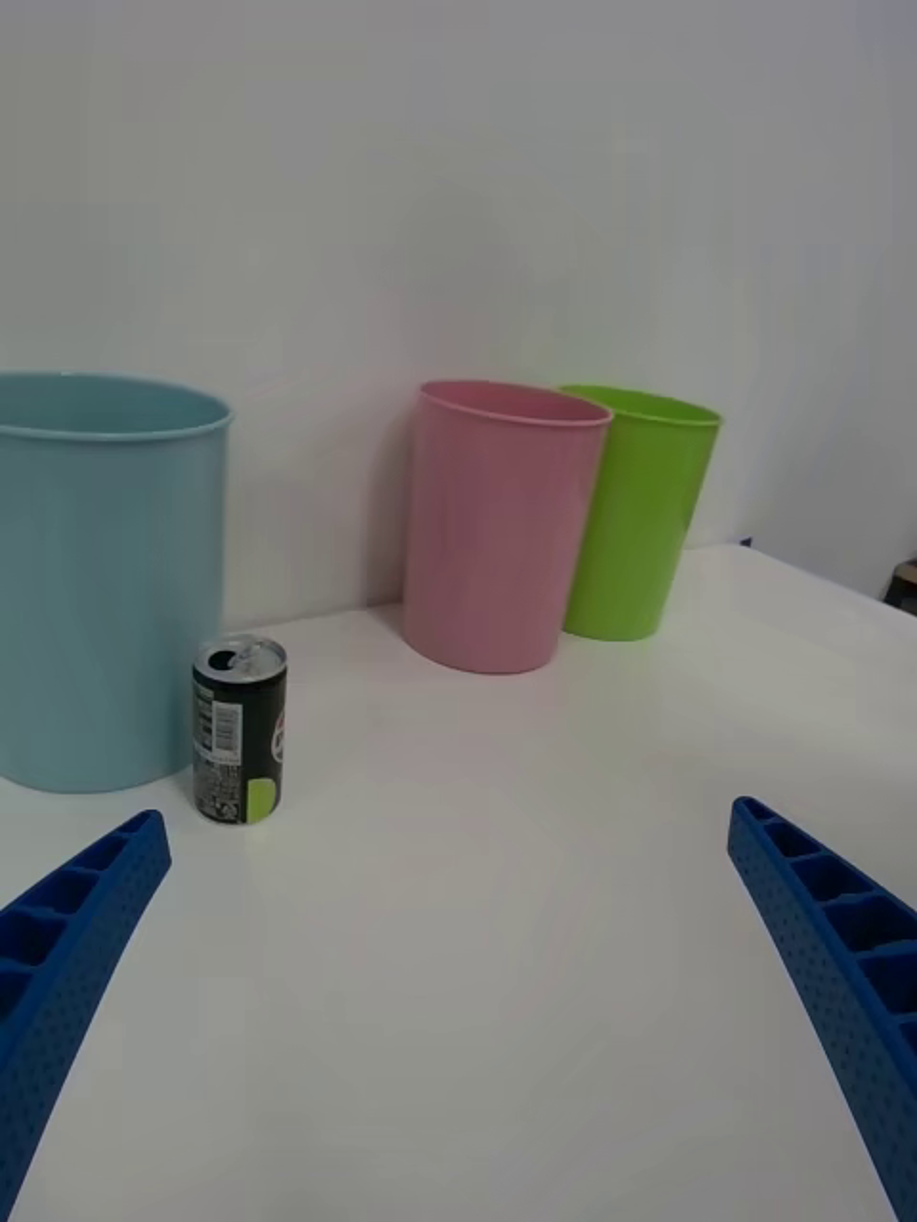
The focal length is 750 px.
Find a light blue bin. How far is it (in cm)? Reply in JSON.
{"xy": [94, 573], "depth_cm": 39.4}
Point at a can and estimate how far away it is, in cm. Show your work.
Location: (241, 730)
Opposite edges: (239, 634), (239, 823)
Size in the image = 823 - 634 = 189 px
Real size ≈ 11.1 cm
Distance from the camera = focal length × real size / size in the image = 750 × 11.1 / 189 = 44.0 cm
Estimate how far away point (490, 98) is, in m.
0.590
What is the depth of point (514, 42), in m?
0.584
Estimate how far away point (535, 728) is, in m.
0.577
